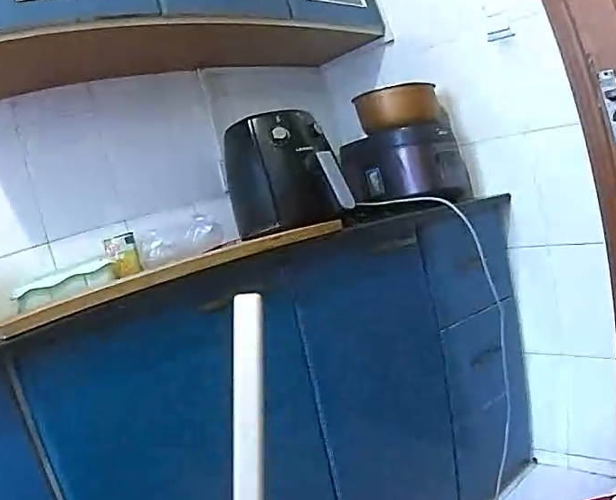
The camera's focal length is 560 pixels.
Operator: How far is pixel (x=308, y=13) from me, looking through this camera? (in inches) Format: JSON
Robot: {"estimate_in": 53.9}
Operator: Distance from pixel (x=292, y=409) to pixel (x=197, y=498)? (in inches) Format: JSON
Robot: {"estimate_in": 9.0}
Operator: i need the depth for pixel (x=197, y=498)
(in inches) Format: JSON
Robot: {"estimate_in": 30.2}
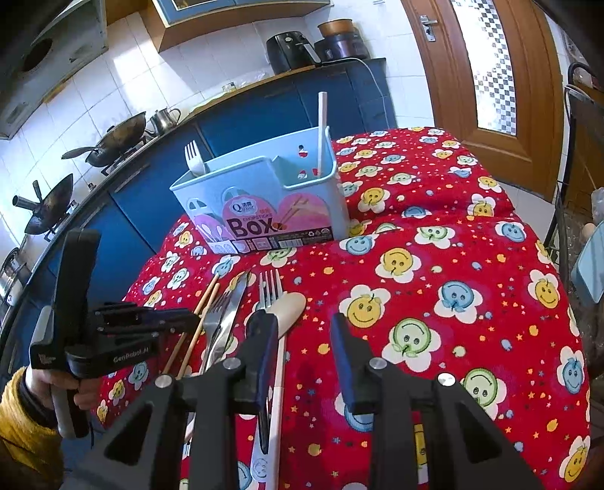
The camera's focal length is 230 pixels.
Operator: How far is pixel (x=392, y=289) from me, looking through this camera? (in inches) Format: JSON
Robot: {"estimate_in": 6.8}
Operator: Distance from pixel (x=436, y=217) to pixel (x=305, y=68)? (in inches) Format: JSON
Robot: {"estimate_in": 38.5}
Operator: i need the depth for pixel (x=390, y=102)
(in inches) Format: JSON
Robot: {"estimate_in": 47.0}
